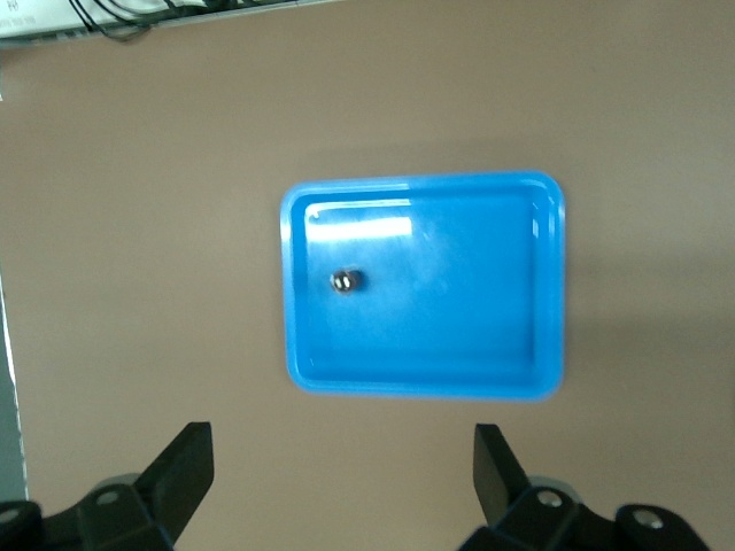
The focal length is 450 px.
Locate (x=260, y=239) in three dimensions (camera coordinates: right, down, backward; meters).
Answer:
(-0.148, -0.055, -0.592)

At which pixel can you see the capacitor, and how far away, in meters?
(347, 281), 0.533 meters

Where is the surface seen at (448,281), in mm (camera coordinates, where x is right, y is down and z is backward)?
(96, 2, -552)

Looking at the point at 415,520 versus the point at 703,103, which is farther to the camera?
the point at 415,520

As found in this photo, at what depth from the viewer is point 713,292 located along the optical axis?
50.0cm

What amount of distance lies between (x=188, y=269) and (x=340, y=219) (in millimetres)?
226

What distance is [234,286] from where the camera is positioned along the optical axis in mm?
604

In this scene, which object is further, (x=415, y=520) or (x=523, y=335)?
(x=415, y=520)

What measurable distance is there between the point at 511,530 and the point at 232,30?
649 millimetres

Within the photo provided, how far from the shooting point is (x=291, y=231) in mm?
559

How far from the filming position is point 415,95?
541mm

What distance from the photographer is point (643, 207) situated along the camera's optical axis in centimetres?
50.5

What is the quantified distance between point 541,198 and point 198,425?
0.464 meters

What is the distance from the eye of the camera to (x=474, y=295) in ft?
1.796

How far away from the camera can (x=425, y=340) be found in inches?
22.17

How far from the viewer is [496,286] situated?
0.541 meters

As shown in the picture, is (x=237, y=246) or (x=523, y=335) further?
(x=237, y=246)

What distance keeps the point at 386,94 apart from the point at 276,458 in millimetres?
504
